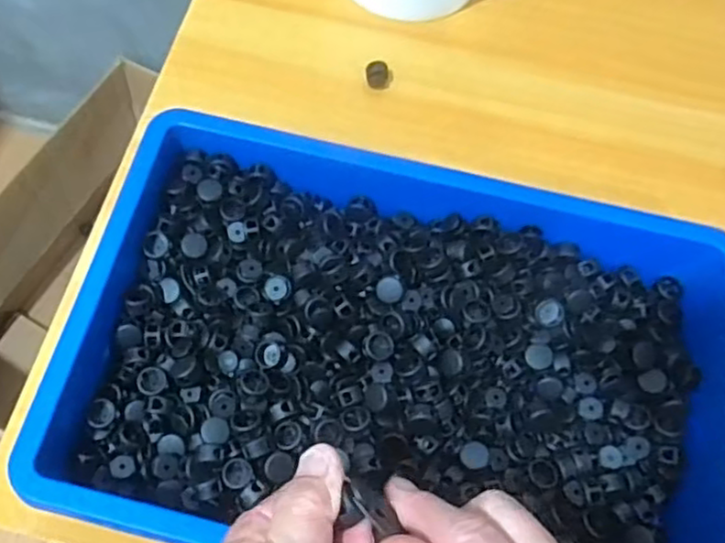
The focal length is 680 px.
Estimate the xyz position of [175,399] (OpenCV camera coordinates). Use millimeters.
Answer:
(-108, 74, 376)

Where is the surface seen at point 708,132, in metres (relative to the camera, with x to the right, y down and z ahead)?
(0.261, -0.105, 0.557)

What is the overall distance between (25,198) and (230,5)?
0.419 meters

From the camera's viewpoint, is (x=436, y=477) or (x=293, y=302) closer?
(x=436, y=477)

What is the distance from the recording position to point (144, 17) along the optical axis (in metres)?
0.830

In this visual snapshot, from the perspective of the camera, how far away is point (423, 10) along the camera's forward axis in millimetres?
570

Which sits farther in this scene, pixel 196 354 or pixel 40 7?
pixel 40 7

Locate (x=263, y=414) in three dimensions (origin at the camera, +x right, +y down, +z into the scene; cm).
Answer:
(-5.6, 8.0, 37.0)

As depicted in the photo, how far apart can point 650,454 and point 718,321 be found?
0.086 m

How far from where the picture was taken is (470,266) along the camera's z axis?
1.405ft

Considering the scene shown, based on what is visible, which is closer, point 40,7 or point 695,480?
point 695,480

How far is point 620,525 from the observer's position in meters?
0.391

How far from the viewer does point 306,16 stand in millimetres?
563

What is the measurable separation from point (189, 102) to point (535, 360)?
305mm

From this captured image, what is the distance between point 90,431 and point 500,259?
0.266m

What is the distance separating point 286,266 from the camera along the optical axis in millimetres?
419

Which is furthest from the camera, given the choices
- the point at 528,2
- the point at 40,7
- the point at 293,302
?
the point at 40,7

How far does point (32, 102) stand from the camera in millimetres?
1020

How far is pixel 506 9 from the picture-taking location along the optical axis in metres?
0.593

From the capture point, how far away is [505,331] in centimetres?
42.3

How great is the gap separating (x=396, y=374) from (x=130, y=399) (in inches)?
6.09

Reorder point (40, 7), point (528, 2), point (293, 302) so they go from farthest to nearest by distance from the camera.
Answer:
point (40, 7) > point (528, 2) > point (293, 302)

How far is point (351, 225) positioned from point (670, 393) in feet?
0.702
